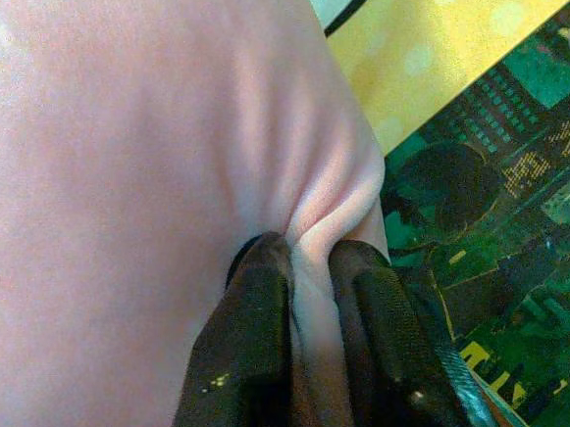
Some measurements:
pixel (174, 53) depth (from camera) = 82 millimetres
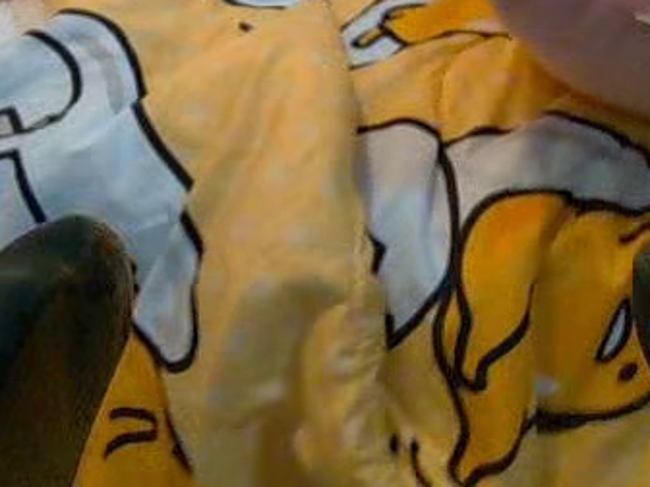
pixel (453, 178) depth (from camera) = 390 millimetres
